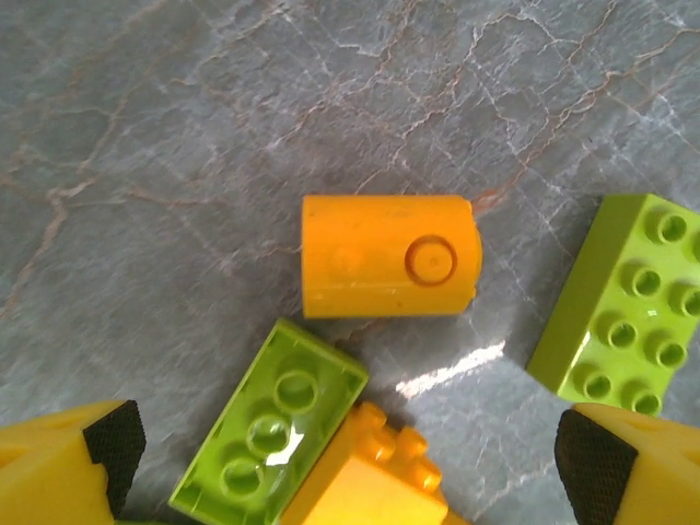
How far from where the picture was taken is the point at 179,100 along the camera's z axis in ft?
0.416

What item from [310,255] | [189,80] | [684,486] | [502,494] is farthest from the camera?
[502,494]

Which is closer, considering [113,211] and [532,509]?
[113,211]

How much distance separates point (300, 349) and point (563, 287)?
87mm

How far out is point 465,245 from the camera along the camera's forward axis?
4.23 inches

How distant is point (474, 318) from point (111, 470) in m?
0.107

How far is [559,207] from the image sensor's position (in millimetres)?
137

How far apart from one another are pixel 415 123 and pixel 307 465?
10.8 cm

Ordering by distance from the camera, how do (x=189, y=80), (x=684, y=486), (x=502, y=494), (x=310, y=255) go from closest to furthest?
(x=684, y=486)
(x=310, y=255)
(x=189, y=80)
(x=502, y=494)

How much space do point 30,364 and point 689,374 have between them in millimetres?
218

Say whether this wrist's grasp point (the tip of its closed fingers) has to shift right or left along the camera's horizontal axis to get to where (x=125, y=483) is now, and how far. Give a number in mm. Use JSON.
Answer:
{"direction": "left", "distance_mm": 46}

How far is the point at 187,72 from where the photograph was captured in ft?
0.413

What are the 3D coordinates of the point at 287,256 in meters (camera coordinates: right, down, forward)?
(-0.018, -0.002, 0.134)

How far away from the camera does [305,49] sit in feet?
0.417

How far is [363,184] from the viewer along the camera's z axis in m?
0.133

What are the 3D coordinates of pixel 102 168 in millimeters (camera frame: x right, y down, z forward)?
(-73, -28, 128)

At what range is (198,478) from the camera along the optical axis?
0.133 metres

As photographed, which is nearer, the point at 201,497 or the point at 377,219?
the point at 377,219

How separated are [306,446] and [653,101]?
0.153 meters

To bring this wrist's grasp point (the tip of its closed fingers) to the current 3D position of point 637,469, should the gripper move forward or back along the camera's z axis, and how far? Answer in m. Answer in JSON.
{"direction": "back", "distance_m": 0.023}

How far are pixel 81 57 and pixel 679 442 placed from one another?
0.169 metres

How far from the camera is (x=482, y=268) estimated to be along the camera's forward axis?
0.138 m

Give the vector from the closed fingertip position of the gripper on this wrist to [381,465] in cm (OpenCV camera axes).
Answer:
(0.8, 1.8, 1.9)

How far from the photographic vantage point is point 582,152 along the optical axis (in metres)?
0.135

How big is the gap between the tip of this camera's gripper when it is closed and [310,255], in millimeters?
40

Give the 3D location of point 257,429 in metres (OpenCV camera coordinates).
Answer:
(-0.027, 0.051, 0.131)
